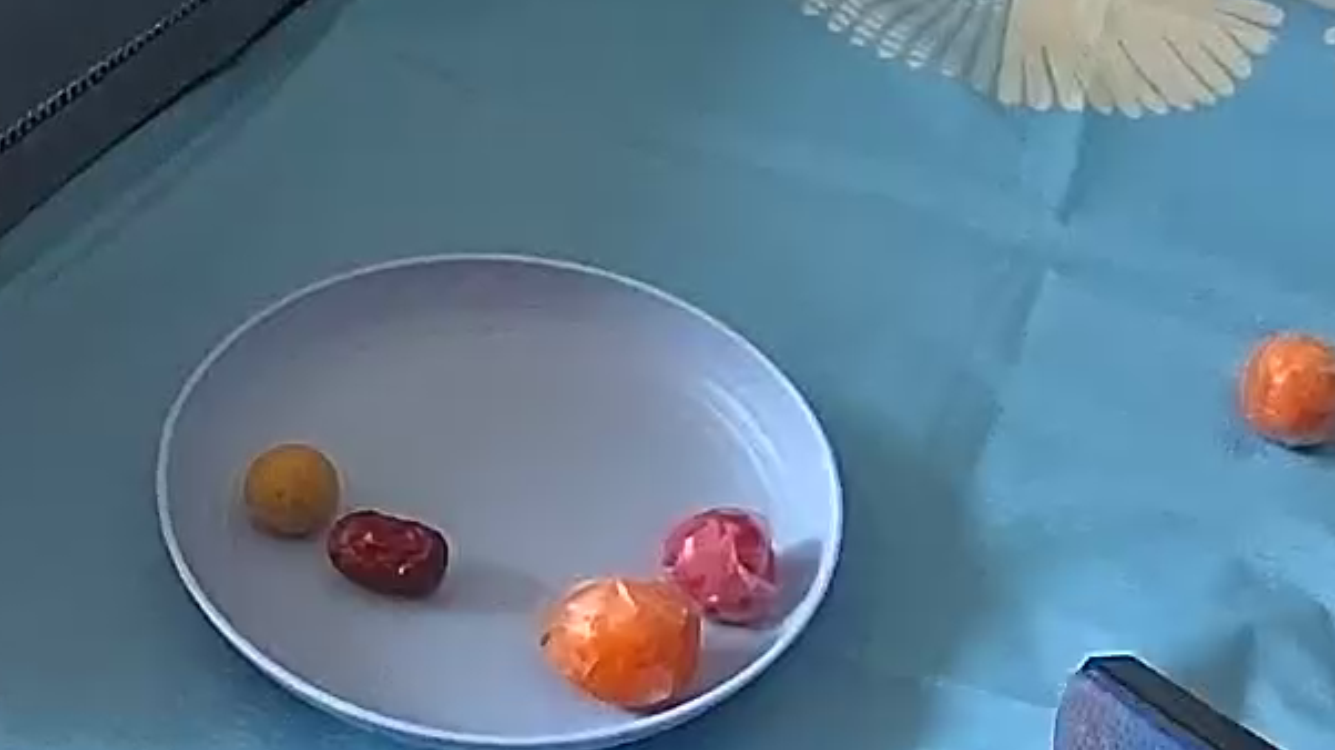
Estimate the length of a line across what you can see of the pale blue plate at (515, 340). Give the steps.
Physical size ≈ 19.4 cm
Edge pixels: (156, 505), (843, 505)
Size in pixels = 843 - 156 = 687 px
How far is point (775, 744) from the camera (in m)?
0.422
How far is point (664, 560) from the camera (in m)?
0.453
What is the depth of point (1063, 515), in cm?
49.6
